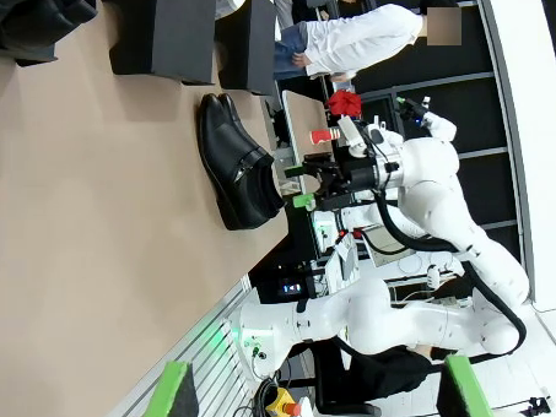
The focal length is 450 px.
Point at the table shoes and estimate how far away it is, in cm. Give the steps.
Pixel: (237, 164)
Endpoints: (214, 94), (260, 225)
Size in pixels = sqrt((260 - 214)**2 + (225 - 94)**2) = 139 px
Physical size ~ 26.7 cm
Distance from the camera = focal length * physical size / size in pixels = 450 * 26.7 / 139 = 86.4 cm
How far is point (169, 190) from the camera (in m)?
0.663
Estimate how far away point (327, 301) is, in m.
1.126
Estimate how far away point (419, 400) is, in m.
2.906
